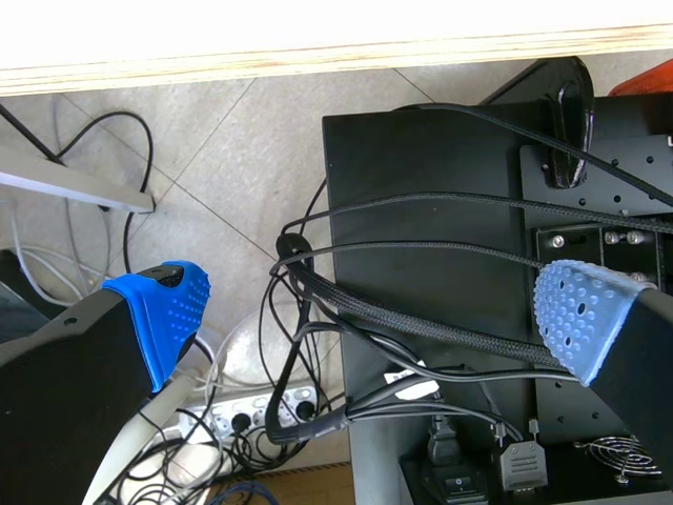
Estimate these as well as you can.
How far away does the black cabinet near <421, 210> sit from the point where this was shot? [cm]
Estimated at 34.5 centimeters.
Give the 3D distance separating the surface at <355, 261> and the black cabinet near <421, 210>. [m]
About 0.069 meters, straight-line.
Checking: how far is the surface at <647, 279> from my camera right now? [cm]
31.8 centimeters.
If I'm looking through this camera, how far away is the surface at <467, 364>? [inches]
13.8 inches.
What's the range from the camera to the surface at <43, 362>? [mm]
The depth is 63 millimeters.
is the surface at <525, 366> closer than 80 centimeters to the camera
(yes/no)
yes
